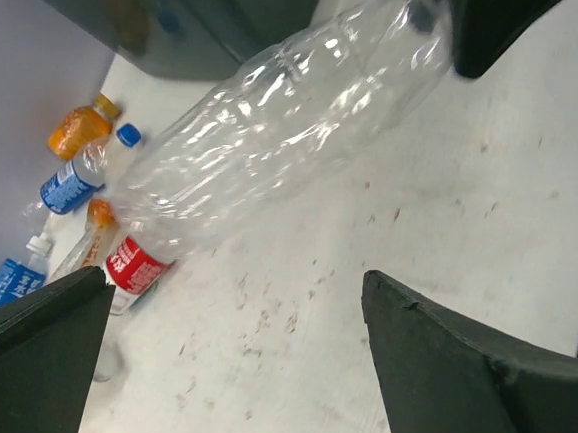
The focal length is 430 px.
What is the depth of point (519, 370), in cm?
6.5
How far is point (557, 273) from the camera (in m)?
0.334
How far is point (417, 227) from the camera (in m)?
0.399
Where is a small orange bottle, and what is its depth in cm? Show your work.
Location: (86, 125)
Opposite edges: (50, 148), (115, 106)
Span in the image = √((115 − 50)² + (148 − 106)²) = 77 px
Actual span ≈ 11.7 cm
Depth = focal length × actual span / span in the image = 430 × 11.7 / 77 = 65.3 cm
